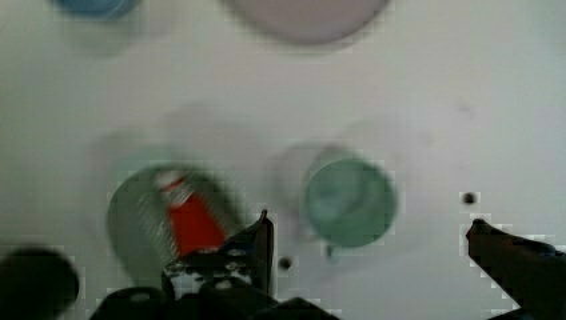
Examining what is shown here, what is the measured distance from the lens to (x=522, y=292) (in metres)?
0.13

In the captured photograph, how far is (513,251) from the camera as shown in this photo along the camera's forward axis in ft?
0.46
